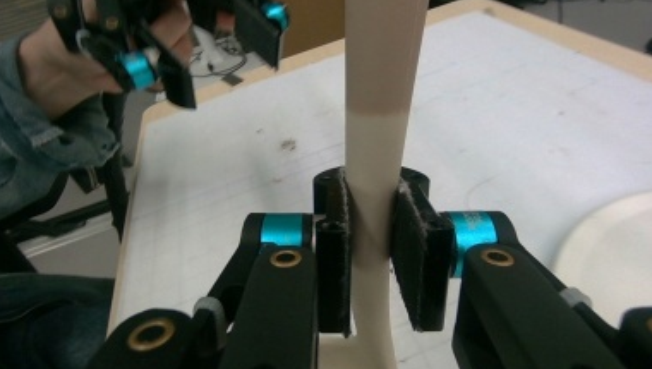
Between the surface at (x=577, y=24) and the handle at (x=378, y=108), which is further from where the shot was taken?

the surface at (x=577, y=24)

What's the camera depth reading for the surface at (x=342, y=239)?

about 7.5 centimeters

If I'm looking through this camera, how far away is the surface at (x=628, y=43)?

about 159.4 centimeters

Could you figure out which of the surface at (x=141, y=217) and the surface at (x=597, y=251) is farther away?

the surface at (x=141, y=217)

Need the camera-distance difference: the surface at (x=194, y=189) minus the surface at (x=388, y=122).

about 29.6 centimeters

Find the distance between the handle at (x=378, y=108) and the surface at (x=194, y=189).

about 33.0 centimeters

